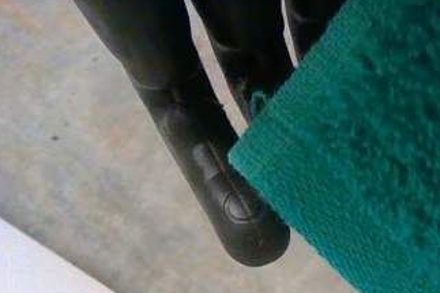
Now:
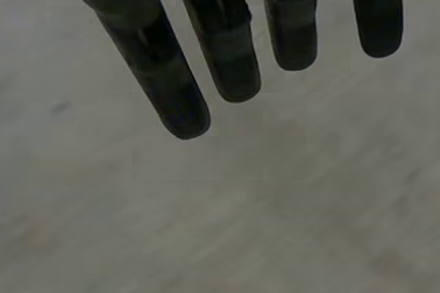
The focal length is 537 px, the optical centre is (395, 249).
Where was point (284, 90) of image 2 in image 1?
out of view
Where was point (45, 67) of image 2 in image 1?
out of view
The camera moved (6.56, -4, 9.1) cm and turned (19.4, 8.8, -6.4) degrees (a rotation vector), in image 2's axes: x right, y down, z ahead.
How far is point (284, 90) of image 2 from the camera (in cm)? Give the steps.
Match in image 1: out of view, so can't triangulate
Estimated depth ≈ 66.5 cm
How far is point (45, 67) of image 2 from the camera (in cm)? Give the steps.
Match in image 1: out of view, so can't triangulate
Estimated depth ≈ 58.8 cm
